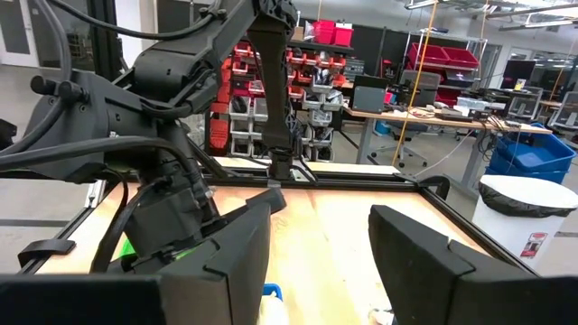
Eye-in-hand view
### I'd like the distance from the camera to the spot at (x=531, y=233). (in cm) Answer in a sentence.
The spot at (x=531, y=233) is at a depth of 148.5 cm.

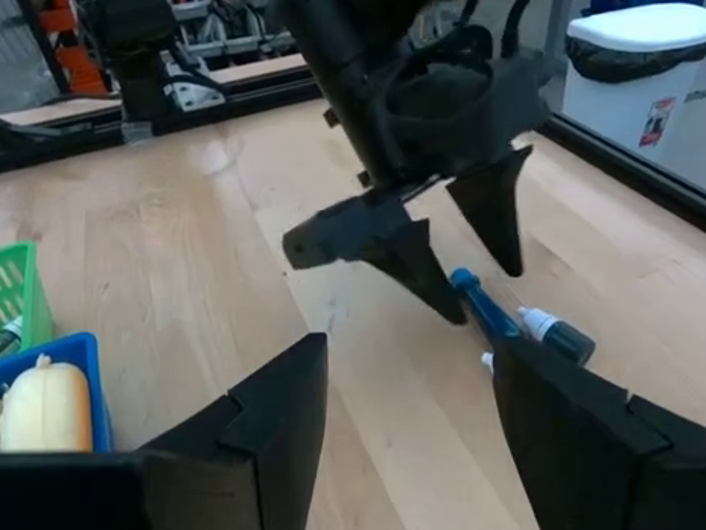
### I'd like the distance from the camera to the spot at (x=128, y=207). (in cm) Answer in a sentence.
The spot at (x=128, y=207) is at a depth of 45.3 cm.

